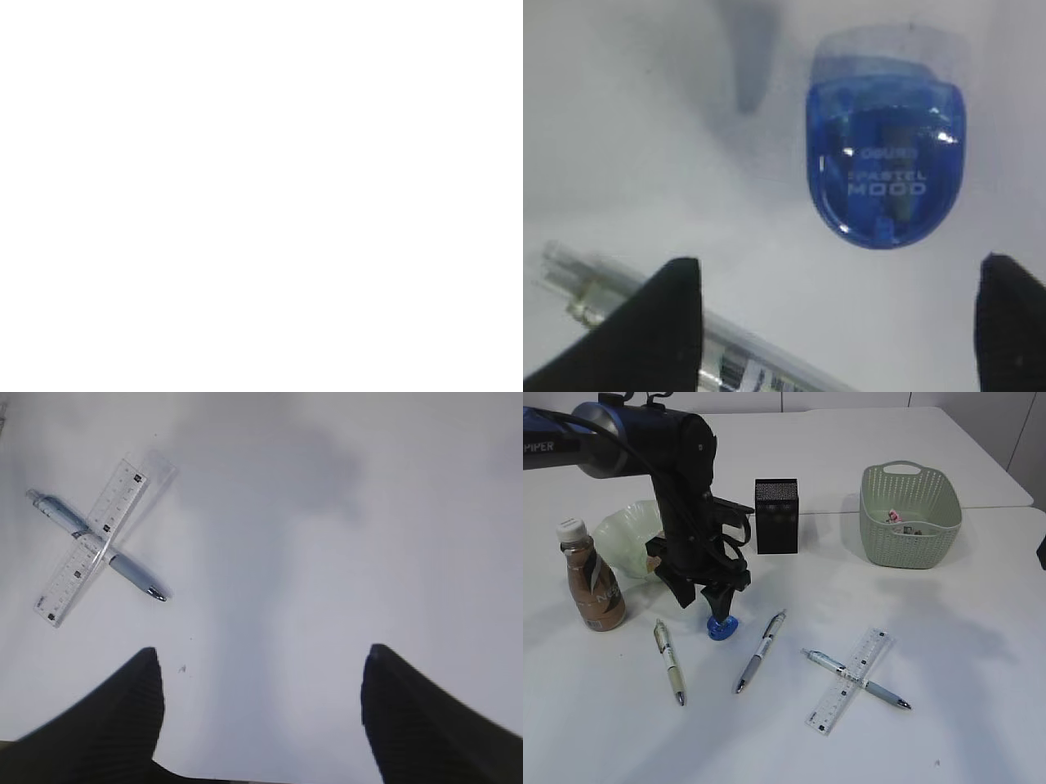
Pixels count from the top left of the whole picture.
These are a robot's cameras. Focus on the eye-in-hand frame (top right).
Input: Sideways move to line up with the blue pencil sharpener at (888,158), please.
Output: 0.011 metres to the right
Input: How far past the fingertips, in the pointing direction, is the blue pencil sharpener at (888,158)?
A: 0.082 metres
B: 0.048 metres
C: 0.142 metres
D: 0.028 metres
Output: D
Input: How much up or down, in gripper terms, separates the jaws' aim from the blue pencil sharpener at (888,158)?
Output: 0.018 metres up
